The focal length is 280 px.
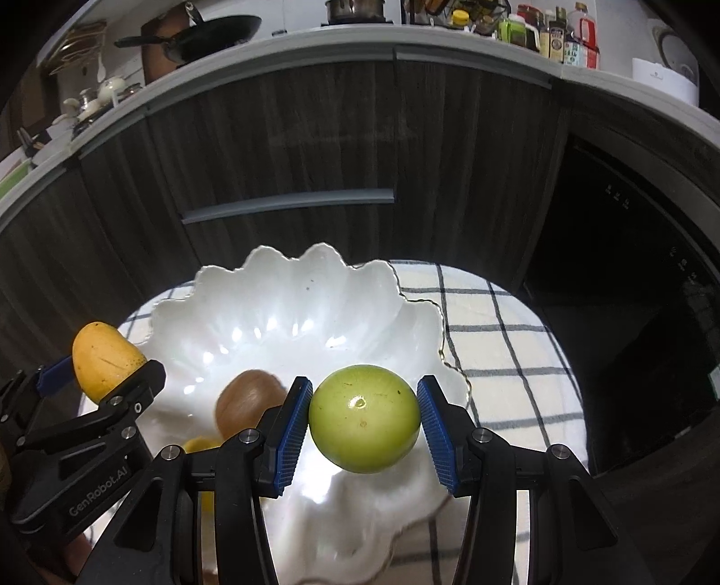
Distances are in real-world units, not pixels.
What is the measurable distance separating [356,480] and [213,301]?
0.213 m

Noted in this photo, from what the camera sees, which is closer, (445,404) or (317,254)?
(445,404)

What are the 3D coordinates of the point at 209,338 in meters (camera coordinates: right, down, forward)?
(-0.157, 0.029, 0.249)

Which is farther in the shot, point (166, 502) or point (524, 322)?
point (524, 322)

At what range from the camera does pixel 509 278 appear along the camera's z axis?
0.798 meters

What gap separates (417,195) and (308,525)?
651 millimetres

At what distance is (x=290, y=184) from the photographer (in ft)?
1.944

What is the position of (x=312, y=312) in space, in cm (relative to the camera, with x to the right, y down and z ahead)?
(-5.2, 0.3, 27.1)

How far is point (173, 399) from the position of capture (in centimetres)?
20.8

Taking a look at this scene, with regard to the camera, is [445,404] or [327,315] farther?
[327,315]

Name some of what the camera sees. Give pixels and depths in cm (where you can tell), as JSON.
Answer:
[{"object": "checked cloth", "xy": [509, 342], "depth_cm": 25.9}, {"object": "lemon", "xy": [200, 446]}, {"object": "mango", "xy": [106, 360]}, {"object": "green apple", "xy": [365, 423], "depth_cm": 9.1}]

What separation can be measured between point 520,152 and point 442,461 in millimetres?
684

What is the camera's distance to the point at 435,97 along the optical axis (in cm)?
43.2

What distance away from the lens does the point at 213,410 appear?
0.715ft

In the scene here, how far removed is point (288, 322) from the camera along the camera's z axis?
0.272 meters

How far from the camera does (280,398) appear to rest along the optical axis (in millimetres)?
181

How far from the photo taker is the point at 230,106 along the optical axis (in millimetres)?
428

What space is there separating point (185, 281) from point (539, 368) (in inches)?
39.09
